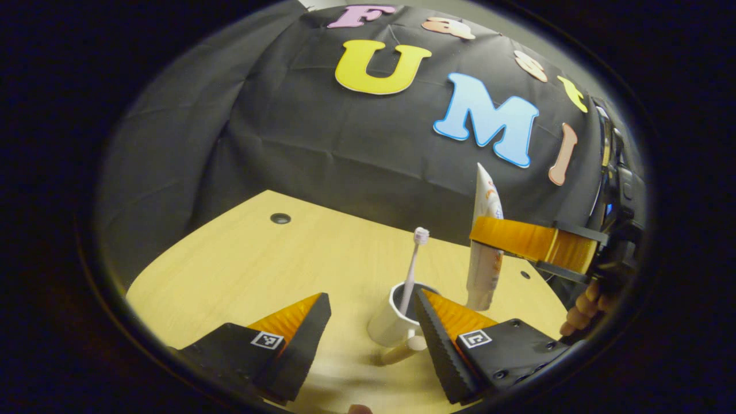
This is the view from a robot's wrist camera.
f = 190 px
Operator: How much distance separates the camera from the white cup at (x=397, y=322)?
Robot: 19.0 centimeters.
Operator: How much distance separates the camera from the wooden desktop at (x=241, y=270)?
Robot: 27.3 centimeters.
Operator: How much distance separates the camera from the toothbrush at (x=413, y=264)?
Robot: 24.5 centimeters.
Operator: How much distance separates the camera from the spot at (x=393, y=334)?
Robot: 19.6 centimeters.
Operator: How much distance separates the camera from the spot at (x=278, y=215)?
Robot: 49.4 centimeters.
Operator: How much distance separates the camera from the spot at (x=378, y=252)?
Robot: 47.1 centimeters.
